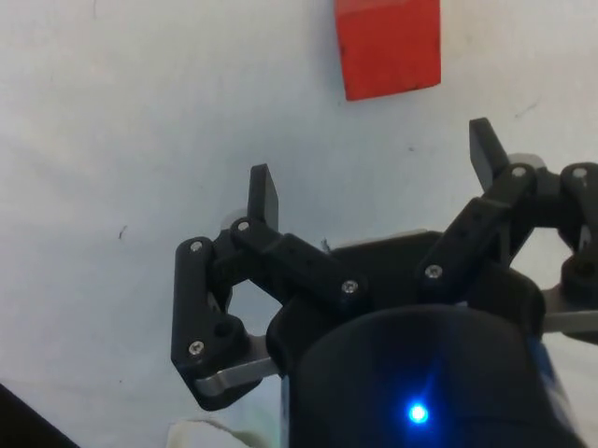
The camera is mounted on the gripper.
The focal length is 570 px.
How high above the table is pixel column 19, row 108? 0.000 m
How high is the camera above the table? 0.321 m
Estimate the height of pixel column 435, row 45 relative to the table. 0.050 m
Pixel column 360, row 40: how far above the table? 0.050 m
